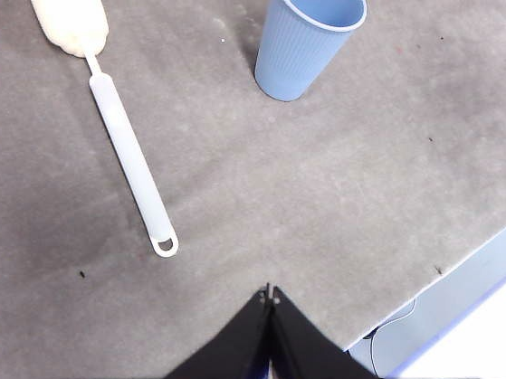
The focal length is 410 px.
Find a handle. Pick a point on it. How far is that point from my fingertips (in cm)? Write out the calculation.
Where the fingertips would meet: at (272, 316), depth ≈ 12.3 cm
Handle: at (145, 190), depth ≈ 32.9 cm
Ahead = object depth − fingertip depth = 32.9 − 12.3 = 20.6 cm
Right of the fingertips ≈ -10.0 cm
Down from the fingertips ≈ -5.2 cm
Straight-line distance = √(ahead² + right² + down²) = √(20.6² + (-10.0)² + (-5.2)²) = 23.5 cm
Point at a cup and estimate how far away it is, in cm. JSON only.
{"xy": [305, 32], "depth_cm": 33.7}
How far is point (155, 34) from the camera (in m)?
0.413
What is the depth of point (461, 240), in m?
0.433
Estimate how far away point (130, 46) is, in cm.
39.8
